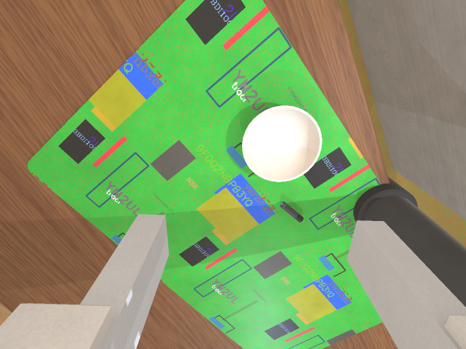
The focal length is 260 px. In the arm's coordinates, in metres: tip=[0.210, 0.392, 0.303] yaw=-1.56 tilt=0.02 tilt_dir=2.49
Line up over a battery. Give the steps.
Battery: at (292, 212)
Where the gripper would land: (244, 113)
Gap right in the image: about 0.083 m
Gap up in the image: about -0.151 m
Image right, in the arm's axes = (cos(yaw), sin(yaw)) = (cos(-1.56), sin(-1.56)) = (0.011, -1.000)
Image up, in the arm's axes = (-sin(yaw), cos(yaw)) = (1.000, 0.011)
Move = gap right * image right + gap up * image up = 0.083 * (0.011, -1.000) + (-0.151) * (1.000, 0.011) = (-0.150, -0.085) m
Target = tip + move = (0.210, 0.392) + (-0.150, -0.085) = (0.060, 0.307) m
Distance to move = sqrt((-0.150)^2 + (-0.085)^2) = 0.172 m
Lined up before the move (within 0.02 m)? 0.172 >= 0.02, so no
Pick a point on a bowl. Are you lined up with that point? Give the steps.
Bowl: at (281, 143)
Where the gripper would land: (244, 113)
Gap right in the image: about 0.056 m
Gap up in the image: about -0.041 m
Image right, in the arm's axes = (cos(yaw), sin(yaw)) = (cos(-1.56), sin(-1.56)) = (0.011, -1.000)
Image up, in the arm's axes = (-sin(yaw), cos(yaw)) = (1.000, 0.011)
Move = gap right * image right + gap up * image up = 0.056 * (0.011, -1.000) + (-0.041) * (1.000, 0.011) = (-0.040, -0.056) m
Target = tip + move = (0.210, 0.392) + (-0.040, -0.056) = (0.170, 0.336) m
Distance to move = sqrt((-0.040)^2 + (-0.056)^2) = 0.069 m
Lined up (within 0.02 m)? 0.069 >= 0.02, so no
